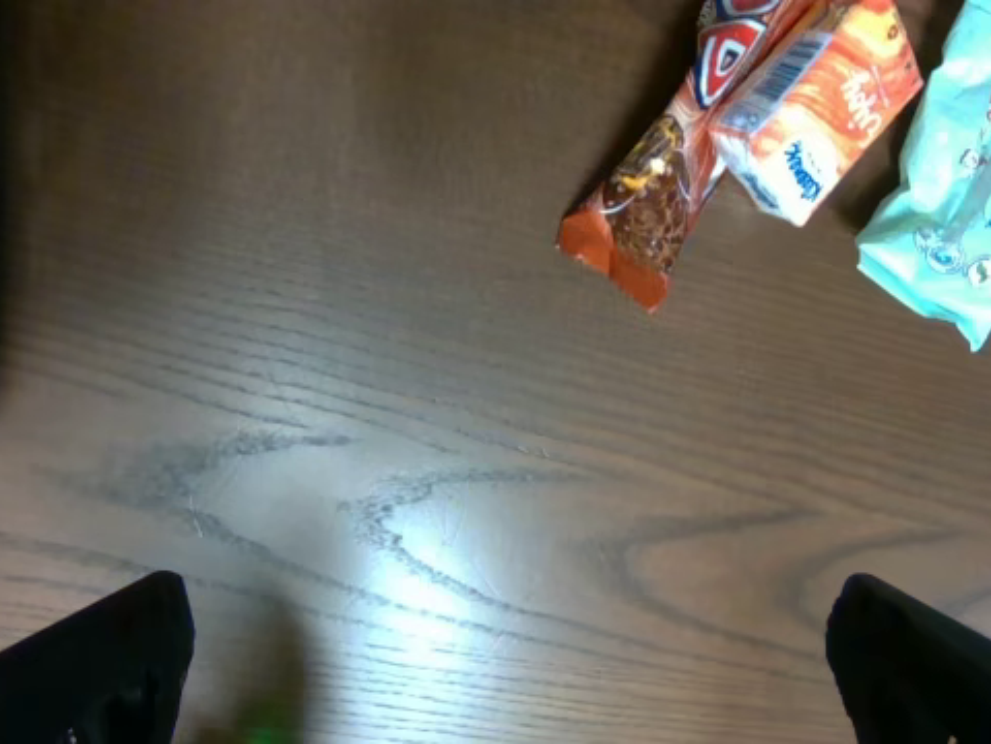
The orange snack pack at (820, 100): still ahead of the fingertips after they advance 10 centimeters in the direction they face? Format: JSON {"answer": true}
